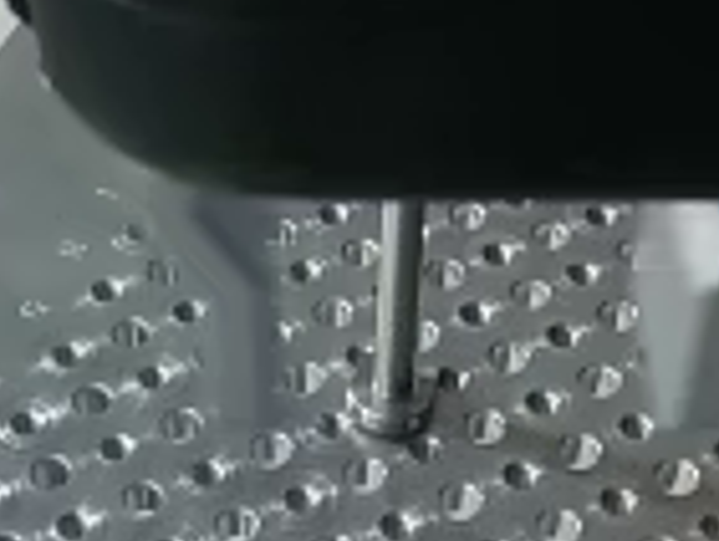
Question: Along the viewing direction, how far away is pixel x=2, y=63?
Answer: 40.1 centimetres

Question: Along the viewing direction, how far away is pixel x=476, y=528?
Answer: 30.4 centimetres

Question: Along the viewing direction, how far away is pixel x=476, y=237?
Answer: 36.1 centimetres

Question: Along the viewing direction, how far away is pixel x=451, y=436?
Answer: 32.0 centimetres

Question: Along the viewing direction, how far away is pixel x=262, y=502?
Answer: 30.8 centimetres

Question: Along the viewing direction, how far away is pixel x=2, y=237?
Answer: 35.7 centimetres

